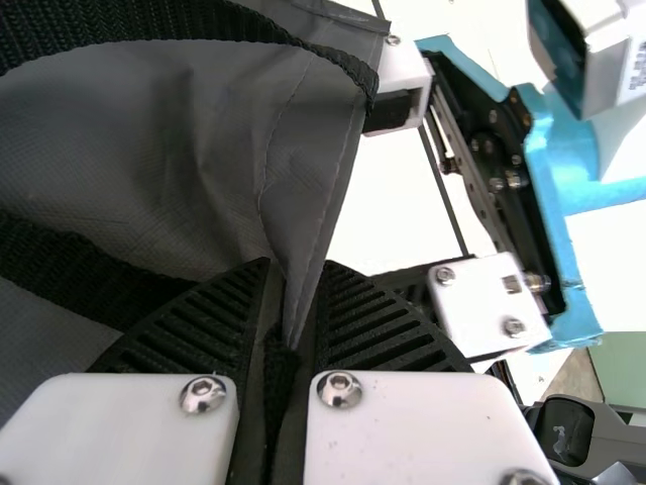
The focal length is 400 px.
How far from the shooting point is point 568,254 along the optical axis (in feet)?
0.449

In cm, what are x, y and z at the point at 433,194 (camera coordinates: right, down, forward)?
(15.5, -5.9, 55.3)

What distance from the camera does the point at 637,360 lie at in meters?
2.216

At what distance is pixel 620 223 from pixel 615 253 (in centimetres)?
5.7

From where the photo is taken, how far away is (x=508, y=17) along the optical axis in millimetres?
717

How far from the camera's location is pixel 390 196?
19.58 inches

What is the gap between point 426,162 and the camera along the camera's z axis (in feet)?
1.827

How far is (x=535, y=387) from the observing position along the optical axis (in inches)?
24.67

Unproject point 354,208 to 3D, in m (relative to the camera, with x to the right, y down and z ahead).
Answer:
(0.037, -0.032, 0.456)

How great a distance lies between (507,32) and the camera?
0.727 m

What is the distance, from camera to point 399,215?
501 millimetres

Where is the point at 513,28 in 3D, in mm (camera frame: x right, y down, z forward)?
(350, -381, 716)

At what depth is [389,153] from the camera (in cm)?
51.2
